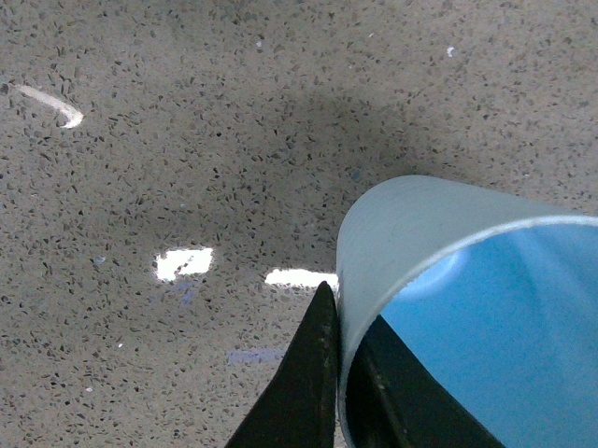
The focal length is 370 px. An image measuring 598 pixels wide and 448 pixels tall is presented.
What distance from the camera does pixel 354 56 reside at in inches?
6.38

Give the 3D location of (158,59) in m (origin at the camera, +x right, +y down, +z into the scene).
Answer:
(-0.057, -0.069, 0.150)

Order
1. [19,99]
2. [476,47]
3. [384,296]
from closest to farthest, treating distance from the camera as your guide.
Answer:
[384,296], [19,99], [476,47]

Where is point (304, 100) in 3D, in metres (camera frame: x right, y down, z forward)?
(0.002, -0.056, 0.162)

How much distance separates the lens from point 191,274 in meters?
0.17

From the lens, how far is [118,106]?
0.495 ft

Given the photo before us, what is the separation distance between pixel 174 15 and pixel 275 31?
0.134ft

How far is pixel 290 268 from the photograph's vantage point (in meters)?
0.17

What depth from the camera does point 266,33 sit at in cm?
15.5

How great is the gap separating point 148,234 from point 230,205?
0.122 feet

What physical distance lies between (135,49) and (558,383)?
18.9 cm

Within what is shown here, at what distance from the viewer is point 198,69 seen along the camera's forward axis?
0.15 meters

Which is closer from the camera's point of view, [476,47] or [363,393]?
[363,393]

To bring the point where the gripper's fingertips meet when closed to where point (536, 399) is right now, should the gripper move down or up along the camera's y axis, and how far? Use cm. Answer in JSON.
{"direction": "down", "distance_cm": 3.0}

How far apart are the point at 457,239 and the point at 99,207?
144mm

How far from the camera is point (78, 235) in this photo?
0.512ft

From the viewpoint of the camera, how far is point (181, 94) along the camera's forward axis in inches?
6.06

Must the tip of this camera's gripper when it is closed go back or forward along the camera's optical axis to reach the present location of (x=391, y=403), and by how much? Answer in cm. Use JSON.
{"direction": "back", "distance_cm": 4.1}

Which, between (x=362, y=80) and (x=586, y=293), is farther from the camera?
(x=362, y=80)

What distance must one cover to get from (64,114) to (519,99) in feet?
0.66

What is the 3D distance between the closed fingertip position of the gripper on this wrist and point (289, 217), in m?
0.07

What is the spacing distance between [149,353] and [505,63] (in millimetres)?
210

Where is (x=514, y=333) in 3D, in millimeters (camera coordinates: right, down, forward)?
(75, 36, 128)

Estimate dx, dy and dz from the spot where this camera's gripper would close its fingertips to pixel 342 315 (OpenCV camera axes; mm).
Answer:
(1, -2, -18)

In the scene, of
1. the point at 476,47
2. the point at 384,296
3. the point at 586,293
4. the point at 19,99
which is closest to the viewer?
the point at 384,296

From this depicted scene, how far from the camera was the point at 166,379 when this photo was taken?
0.17 metres

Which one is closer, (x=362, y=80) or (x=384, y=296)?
(x=384, y=296)
